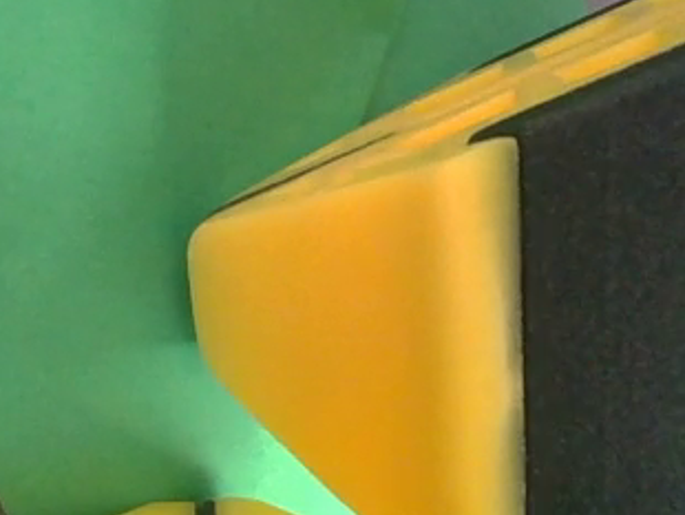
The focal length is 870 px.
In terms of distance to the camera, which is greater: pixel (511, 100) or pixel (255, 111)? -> Pixel (255, 111).
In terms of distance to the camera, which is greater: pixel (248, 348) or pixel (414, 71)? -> Pixel (414, 71).
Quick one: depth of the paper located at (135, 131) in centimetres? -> 8.1 cm.
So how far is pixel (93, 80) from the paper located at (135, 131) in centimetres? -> 0.6 cm.
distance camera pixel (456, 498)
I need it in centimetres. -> 6.4 cm.
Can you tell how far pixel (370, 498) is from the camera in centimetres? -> 7.1 cm.
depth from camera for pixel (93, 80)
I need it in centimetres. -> 7.8 cm.
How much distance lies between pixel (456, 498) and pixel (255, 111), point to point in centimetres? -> 4.4 cm.
